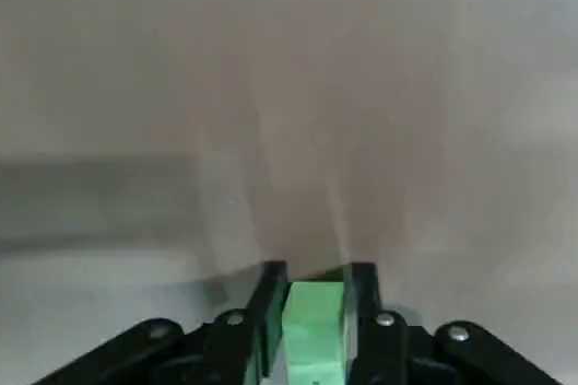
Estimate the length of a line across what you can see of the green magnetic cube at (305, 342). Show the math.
Actual size ≈ 2.1 cm
Edge pixels: (282, 342), (348, 342)
Apparent size = 348 - 282 = 66 px
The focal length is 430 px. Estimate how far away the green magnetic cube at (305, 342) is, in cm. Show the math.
Depth = focal length × actual size / apparent size = 430 × 2.1 / 66 = 13.7 cm
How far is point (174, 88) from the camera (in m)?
0.135
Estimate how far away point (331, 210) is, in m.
0.147
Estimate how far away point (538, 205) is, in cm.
14.6
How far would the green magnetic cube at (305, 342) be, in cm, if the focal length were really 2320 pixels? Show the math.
Depth = focal length × actual size / apparent size = 2320 × 2.1 / 66 = 73.8 cm
